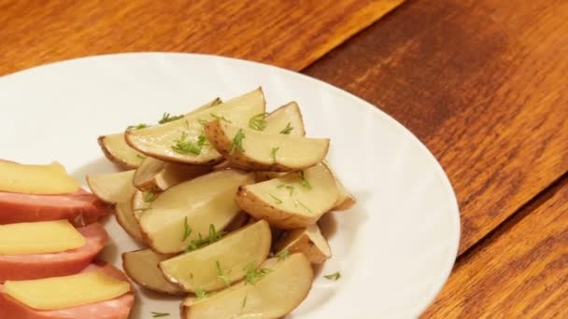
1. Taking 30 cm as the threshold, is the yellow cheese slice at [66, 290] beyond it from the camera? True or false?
true
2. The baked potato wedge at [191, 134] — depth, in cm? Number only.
52.9
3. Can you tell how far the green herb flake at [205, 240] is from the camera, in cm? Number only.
50.5
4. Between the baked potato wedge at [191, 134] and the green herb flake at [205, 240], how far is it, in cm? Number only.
5.1
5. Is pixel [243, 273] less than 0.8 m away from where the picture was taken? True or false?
true
